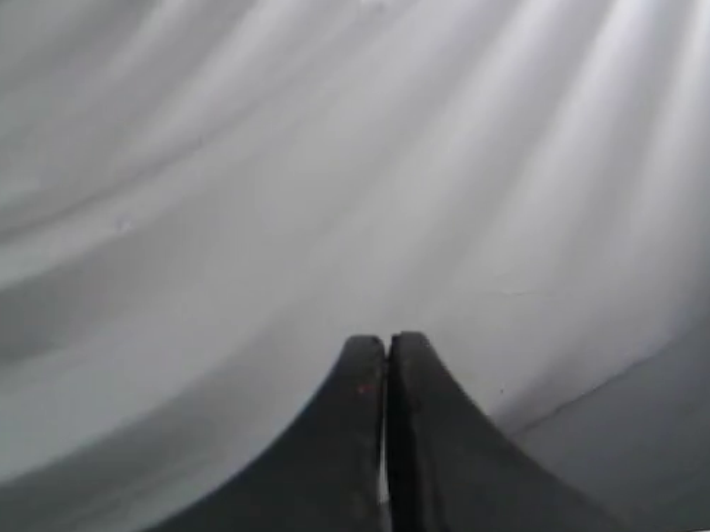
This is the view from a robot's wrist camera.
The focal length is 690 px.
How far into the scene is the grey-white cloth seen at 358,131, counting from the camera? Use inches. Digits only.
34.2
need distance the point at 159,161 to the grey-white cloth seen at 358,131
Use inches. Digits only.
9.6
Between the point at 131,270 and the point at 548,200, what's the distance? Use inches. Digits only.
21.8
